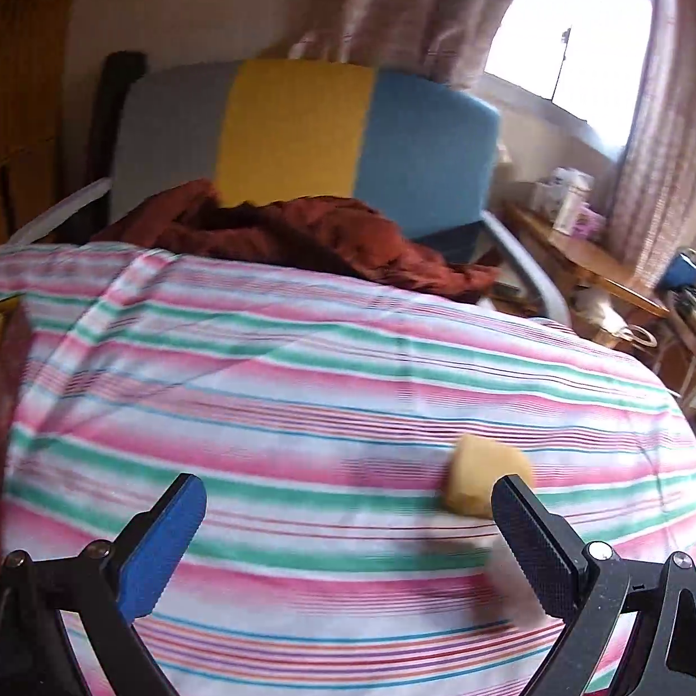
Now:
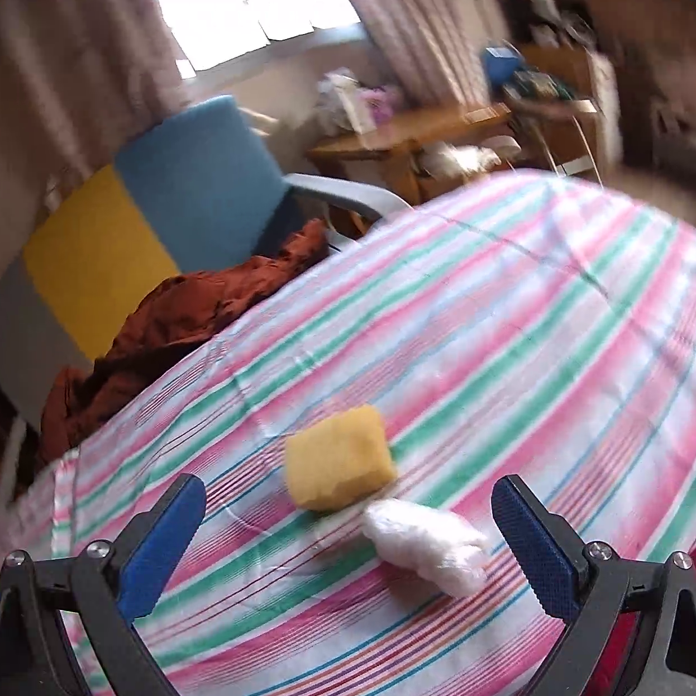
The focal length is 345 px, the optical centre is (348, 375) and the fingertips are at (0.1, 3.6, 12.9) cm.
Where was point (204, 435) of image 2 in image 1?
[352, 361]
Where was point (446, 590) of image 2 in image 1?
[511, 620]
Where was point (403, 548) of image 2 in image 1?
[505, 573]
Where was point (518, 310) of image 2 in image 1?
[615, 469]
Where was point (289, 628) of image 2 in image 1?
[367, 589]
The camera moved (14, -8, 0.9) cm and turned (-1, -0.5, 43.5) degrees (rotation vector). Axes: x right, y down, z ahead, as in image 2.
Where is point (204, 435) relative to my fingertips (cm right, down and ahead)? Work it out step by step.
In image 1: (352, 361)
Lens distortion: too large to triangulate
Estimated depth: about 32.4 cm
Right of the camera: about -14.6 cm
Down from the camera: about 6.1 cm
Offset = (right, down, depth) - fingertips = (-14.6, 6.1, 32.4) - (0.1, 3.6, 12.9) = (-14.7, 2.5, 19.5) cm
Between the fingers? no
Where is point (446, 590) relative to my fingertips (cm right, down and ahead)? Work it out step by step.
In image 1: (511, 620)
Lens distortion: too large to triangulate
Estimated depth: about 15.1 cm
Right of the camera: about 5.2 cm
Down from the camera: about 11.4 cm
Offset = (right, down, depth) - fingertips = (5.2, 11.4, 15.1) - (0.1, 3.6, 12.9) = (5.1, 7.8, 2.2) cm
Between the fingers? no
